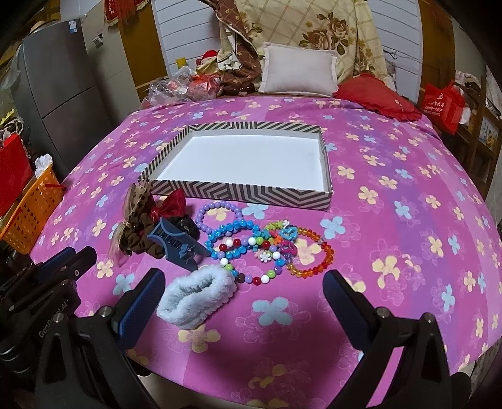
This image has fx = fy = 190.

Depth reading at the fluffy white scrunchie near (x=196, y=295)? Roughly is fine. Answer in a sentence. The fluffy white scrunchie near (x=196, y=295) sits 6 inches from the camera.
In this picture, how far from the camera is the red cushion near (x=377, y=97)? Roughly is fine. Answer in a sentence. The scene depth at the red cushion near (x=377, y=97) is 21 inches.
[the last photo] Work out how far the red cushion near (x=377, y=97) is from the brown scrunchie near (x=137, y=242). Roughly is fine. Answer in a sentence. The distance from the red cushion near (x=377, y=97) to the brown scrunchie near (x=137, y=242) is 36 inches.
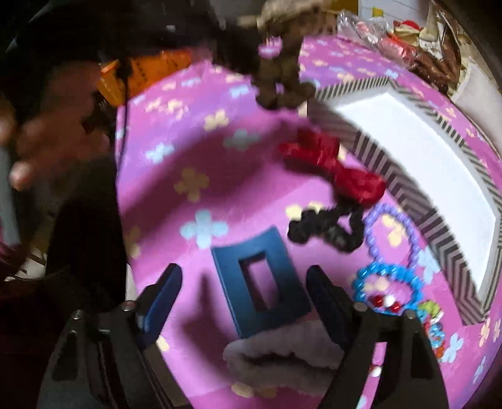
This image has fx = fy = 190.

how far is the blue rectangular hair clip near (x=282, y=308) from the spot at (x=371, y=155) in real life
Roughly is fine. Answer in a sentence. The blue rectangular hair clip near (x=282, y=308) lies at a distance from the spot at (x=371, y=155) of about 6 inches.
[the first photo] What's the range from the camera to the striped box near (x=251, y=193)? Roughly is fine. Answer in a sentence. The estimated depth of the striped box near (x=251, y=193) from the camera is 11 inches.
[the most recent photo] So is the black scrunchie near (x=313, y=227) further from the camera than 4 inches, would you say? yes
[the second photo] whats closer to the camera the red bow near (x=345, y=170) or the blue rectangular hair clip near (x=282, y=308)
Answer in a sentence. From the camera's viewpoint, the closer of the red bow near (x=345, y=170) and the blue rectangular hair clip near (x=282, y=308) is the blue rectangular hair clip.
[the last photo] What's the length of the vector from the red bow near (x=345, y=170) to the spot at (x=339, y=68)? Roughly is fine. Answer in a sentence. A straight line from the red bow near (x=345, y=170) to the spot at (x=339, y=68) would be 14 inches long.
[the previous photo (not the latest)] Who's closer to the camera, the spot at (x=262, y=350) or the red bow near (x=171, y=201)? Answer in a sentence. Of the spot at (x=262, y=350) and the red bow near (x=171, y=201), the camera is closer to the spot at (x=262, y=350).
